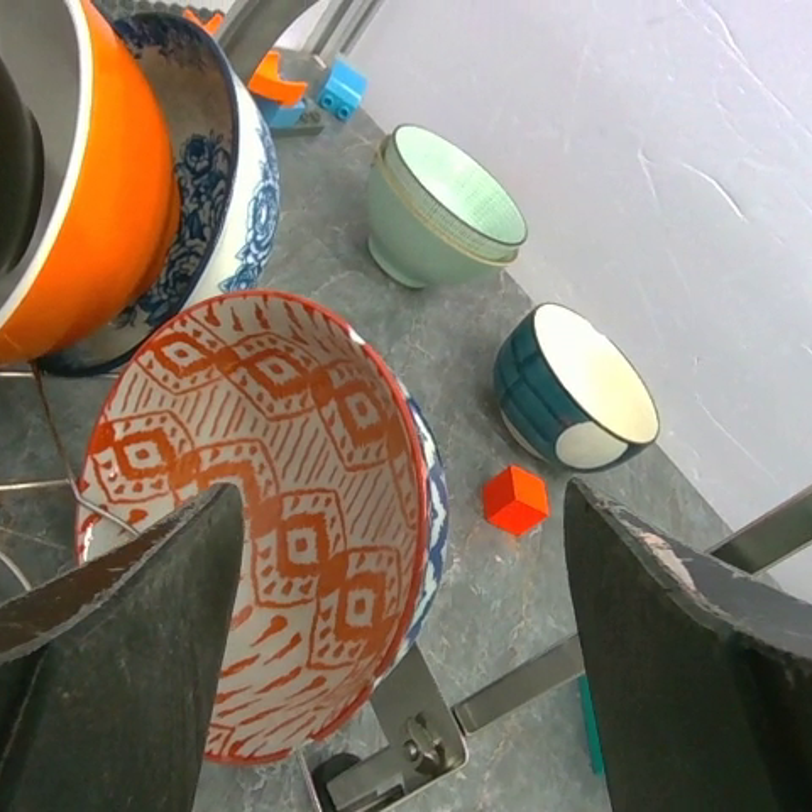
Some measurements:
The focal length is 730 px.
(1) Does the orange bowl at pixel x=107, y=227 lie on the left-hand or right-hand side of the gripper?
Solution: That's left.
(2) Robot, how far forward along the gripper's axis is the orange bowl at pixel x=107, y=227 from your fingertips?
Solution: 7.0 centimeters or so.
